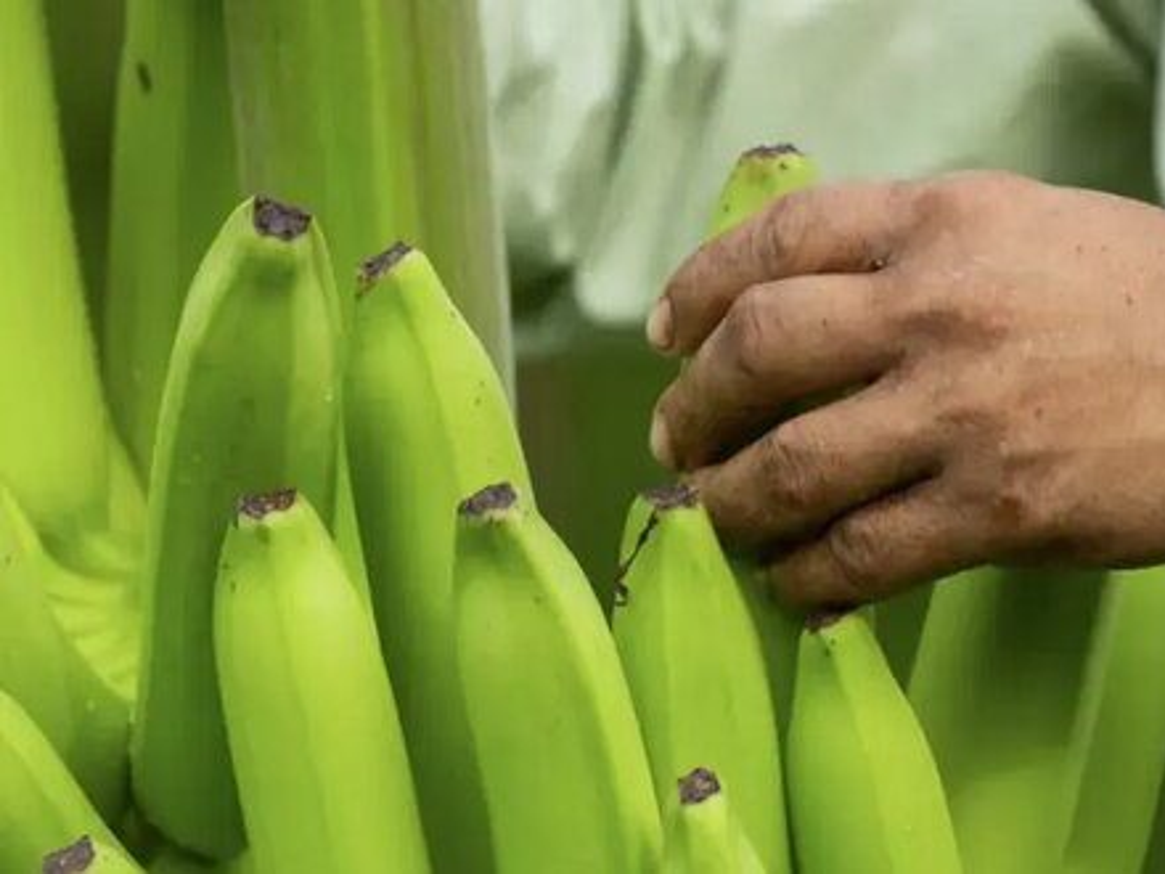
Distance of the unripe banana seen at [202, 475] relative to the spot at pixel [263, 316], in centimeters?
My estimate is 4.3 centimeters.

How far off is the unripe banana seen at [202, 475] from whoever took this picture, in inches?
I'd say 32.2 inches.

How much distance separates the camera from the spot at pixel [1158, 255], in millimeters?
About 1052 millimeters.

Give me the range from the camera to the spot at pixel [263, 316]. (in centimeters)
79.9 centimeters.

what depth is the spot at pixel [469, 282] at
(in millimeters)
Roughly 864 millimeters from the viewpoint.

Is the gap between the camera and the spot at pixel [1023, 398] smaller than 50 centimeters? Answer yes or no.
no

